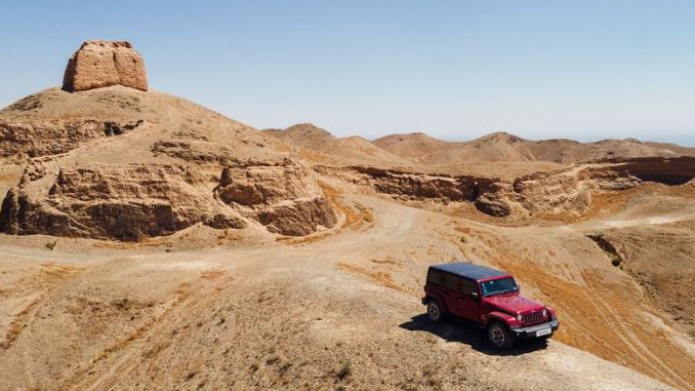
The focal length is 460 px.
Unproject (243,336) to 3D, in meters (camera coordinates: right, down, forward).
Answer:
(-4.02, 5.43, 18.06)

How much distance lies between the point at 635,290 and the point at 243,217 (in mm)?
28827

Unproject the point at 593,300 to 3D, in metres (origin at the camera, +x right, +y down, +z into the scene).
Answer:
(16.42, 6.99, 30.91)

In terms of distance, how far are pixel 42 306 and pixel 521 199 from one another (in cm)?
4605

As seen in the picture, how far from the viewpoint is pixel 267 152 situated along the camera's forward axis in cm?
4461

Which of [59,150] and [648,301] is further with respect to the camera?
[59,150]

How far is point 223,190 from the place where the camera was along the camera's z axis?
35670mm

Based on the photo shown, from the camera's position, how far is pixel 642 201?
2111 inches

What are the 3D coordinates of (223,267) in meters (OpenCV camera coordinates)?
(-7.27, 4.23, 27.45)

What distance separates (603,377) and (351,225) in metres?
29.4

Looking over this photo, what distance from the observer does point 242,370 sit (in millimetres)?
15843

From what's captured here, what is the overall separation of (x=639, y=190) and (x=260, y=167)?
4844 cm

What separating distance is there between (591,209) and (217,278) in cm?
4731

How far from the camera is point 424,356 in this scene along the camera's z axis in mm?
13715

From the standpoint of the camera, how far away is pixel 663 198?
52.2 metres

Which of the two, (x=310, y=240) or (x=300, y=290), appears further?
(x=310, y=240)

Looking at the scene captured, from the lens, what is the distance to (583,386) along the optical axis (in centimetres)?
1196

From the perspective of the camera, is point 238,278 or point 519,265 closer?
point 238,278

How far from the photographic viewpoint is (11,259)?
87.5 feet

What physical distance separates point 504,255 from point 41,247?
33.0m

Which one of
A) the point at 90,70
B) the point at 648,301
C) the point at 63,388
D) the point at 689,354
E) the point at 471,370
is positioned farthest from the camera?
the point at 90,70

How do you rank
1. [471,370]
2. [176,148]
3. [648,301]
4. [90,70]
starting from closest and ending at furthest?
[471,370] < [648,301] < [176,148] < [90,70]

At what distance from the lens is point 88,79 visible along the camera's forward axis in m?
50.2
